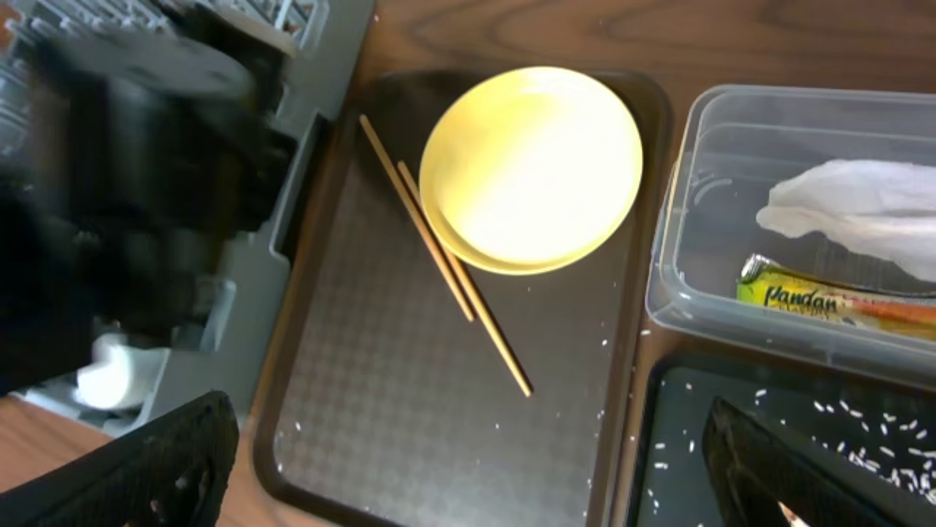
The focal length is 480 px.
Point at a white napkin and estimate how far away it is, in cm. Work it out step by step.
Position in the image: (856, 212)
Endpoints: (845, 248), (874, 160)
Size in the image = √((874 − 845)² + (248 − 160)²) = 93 px
True size ≈ 5.7 cm
Distance from the camera = focal length × true size / size in the image = 480 × 5.7 / 93 = 29.4 cm
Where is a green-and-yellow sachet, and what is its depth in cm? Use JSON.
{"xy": [835, 293], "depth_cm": 30.8}
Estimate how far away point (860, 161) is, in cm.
29.6
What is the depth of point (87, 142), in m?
0.16
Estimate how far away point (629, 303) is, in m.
0.36
